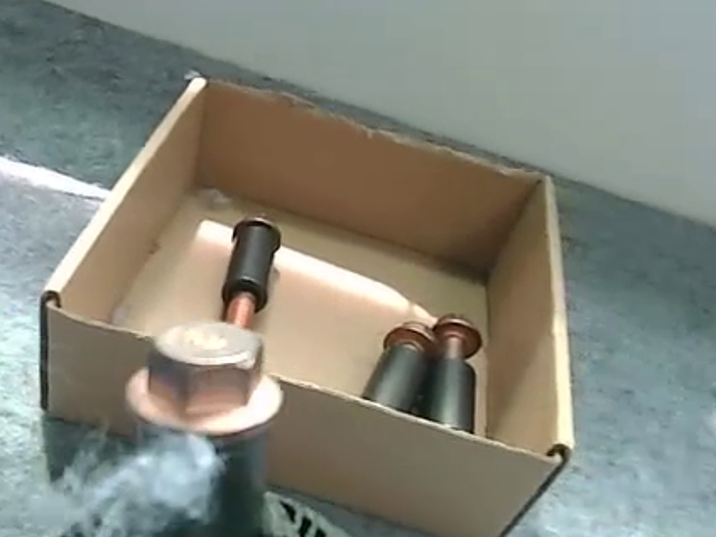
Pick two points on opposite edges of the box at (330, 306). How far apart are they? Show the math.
Real span: about 15.0 cm
Endpoints: (86, 229), (569, 382)
Span in the image = sqrt((569 - 86)^2 + (382 - 229)^2) = 507 px
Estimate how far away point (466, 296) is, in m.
0.327
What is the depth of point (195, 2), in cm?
43.3
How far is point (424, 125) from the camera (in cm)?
43.4
